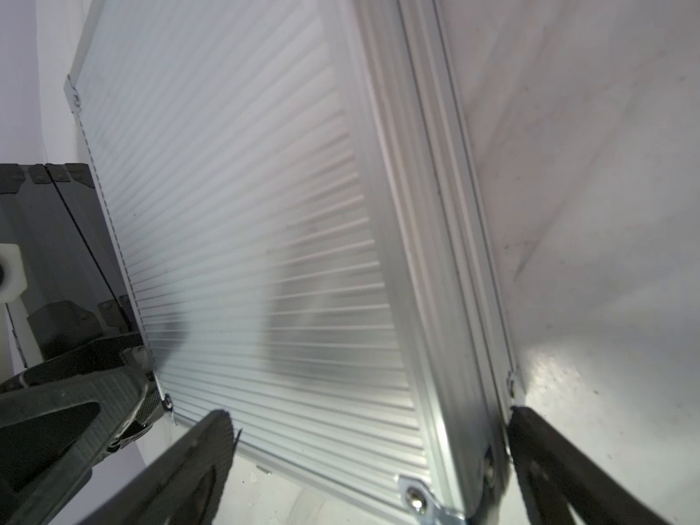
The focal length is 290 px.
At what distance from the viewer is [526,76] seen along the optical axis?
0.10 metres

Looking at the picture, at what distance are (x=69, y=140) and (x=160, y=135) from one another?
459 millimetres

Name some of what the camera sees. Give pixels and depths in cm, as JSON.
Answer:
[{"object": "silver case", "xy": [271, 227], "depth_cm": 10.3}]

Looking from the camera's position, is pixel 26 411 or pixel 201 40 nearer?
pixel 201 40

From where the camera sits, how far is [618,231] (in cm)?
9.1

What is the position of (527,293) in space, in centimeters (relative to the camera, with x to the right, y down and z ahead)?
(7.0, 1.1, 11.2)

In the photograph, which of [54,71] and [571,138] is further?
[54,71]

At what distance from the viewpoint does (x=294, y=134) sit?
0.09 metres

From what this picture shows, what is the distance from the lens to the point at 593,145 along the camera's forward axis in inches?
3.54

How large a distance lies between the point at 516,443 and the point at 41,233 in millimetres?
397

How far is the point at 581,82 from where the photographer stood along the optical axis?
3.48 inches

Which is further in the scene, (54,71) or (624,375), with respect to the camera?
(54,71)

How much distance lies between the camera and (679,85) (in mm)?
76

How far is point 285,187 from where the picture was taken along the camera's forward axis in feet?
0.31

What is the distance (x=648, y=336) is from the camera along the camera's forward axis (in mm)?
92

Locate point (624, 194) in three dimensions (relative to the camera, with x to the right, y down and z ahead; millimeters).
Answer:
(87, -20, 88)

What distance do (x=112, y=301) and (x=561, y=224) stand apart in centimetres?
34.8

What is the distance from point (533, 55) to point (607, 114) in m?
0.03
